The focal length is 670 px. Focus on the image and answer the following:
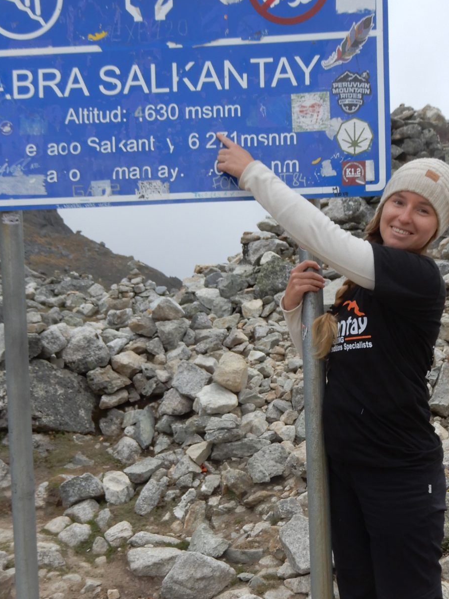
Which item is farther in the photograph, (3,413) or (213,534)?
(3,413)

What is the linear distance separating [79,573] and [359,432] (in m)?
2.67

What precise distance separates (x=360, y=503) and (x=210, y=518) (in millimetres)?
2595

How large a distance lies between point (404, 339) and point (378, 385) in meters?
0.18

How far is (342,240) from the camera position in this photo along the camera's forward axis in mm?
2152

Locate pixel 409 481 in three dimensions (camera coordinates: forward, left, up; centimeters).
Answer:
(228, -64, -63)

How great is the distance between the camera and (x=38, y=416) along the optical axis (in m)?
6.08

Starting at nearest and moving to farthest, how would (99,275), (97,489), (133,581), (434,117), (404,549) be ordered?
1. (404,549)
2. (133,581)
3. (97,489)
4. (434,117)
5. (99,275)

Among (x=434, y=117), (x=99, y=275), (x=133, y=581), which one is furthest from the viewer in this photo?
(x=99, y=275)

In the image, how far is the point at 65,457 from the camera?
574 cm

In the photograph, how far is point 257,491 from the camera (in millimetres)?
4780

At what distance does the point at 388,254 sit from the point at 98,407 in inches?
188

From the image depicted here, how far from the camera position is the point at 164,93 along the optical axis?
2.40 meters

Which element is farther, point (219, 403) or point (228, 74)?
point (219, 403)

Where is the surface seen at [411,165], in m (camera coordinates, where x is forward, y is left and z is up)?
(2.45, -0.65, 0.46)

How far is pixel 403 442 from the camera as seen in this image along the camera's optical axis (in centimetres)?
230

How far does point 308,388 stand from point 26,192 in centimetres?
120

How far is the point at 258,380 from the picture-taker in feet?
20.6

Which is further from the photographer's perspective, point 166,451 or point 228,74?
point 166,451

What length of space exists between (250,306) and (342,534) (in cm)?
574

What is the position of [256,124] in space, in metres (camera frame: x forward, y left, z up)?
(2.38, -0.11, 0.59)

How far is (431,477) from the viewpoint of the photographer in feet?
7.61

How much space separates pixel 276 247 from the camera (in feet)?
31.9
